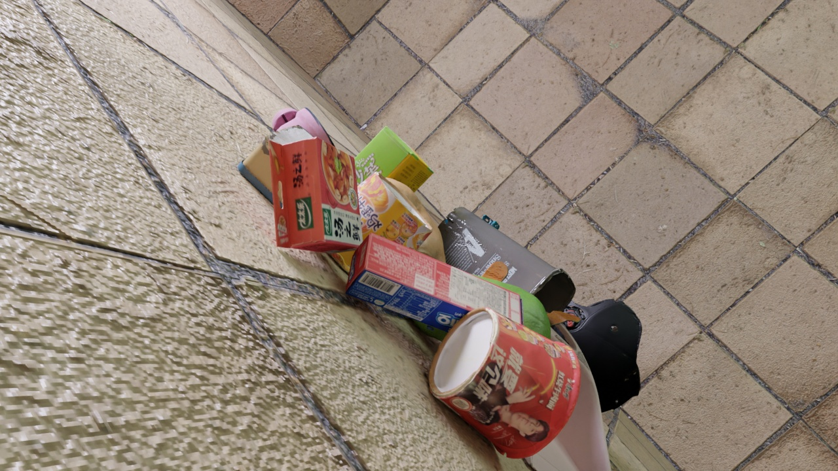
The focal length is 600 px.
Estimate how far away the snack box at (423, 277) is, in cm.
69.0
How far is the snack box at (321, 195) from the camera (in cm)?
65.6
